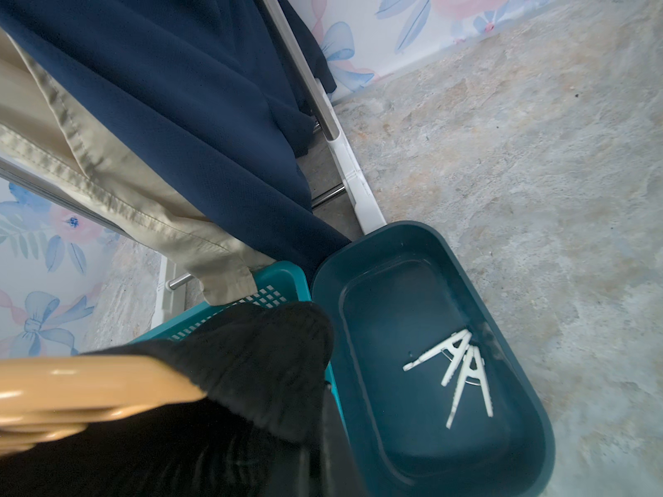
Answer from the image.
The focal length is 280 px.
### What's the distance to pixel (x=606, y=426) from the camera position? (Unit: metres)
approximately 0.246m

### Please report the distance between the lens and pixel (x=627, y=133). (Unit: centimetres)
approximately 33.2cm

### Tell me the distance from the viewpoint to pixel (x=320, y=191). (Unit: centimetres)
approximately 49.3cm

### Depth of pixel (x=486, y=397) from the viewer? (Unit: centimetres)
approximately 27.9cm

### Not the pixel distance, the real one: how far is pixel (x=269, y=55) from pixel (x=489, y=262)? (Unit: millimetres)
approximately 352mm

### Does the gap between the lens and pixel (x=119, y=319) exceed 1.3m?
no

